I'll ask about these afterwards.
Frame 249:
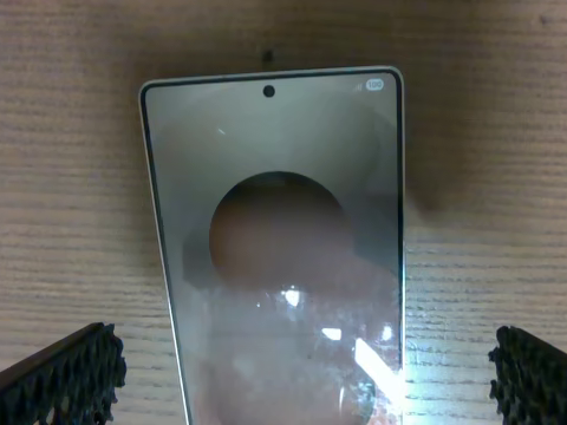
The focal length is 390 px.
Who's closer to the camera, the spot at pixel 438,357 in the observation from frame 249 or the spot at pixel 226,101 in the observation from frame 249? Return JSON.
{"answer": "spot at pixel 226,101 in the observation from frame 249"}
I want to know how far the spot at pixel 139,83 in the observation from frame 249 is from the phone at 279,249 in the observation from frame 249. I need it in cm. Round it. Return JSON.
{"answer_cm": 7}
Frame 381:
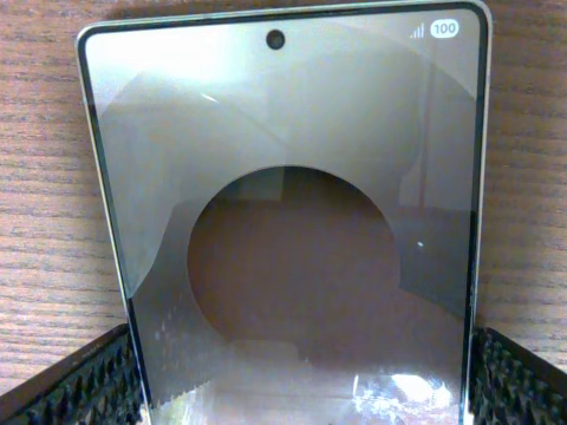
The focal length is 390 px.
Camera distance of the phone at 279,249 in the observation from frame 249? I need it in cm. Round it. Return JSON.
{"answer_cm": 12}
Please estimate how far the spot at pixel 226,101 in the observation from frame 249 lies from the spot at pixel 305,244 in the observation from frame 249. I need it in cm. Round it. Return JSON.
{"answer_cm": 5}
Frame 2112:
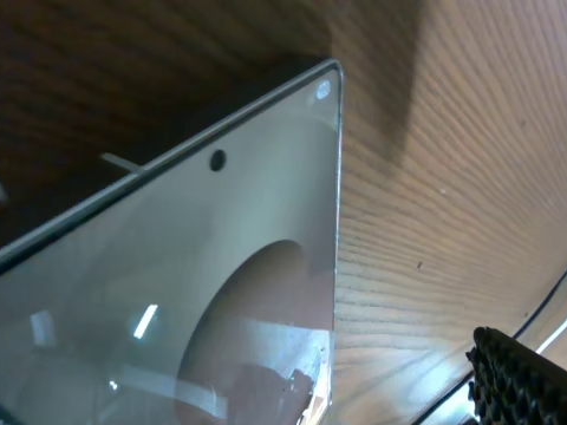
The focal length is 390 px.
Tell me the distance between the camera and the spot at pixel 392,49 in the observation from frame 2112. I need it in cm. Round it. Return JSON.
{"answer_cm": 10}
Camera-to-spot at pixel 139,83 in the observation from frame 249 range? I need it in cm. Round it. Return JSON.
{"answer_cm": 12}
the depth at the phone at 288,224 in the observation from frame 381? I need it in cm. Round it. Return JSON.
{"answer_cm": 8}
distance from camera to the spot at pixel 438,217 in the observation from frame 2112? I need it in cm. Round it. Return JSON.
{"answer_cm": 16}
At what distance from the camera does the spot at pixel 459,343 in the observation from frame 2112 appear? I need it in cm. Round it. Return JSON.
{"answer_cm": 30}
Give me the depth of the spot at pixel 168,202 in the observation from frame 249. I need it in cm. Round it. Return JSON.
{"answer_cm": 12}
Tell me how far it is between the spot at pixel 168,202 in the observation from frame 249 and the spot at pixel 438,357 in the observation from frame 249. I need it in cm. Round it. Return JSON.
{"answer_cm": 11}
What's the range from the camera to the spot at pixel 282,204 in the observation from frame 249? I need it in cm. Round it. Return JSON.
{"answer_cm": 12}
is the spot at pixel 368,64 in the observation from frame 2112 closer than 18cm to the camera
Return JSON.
{"answer": true}
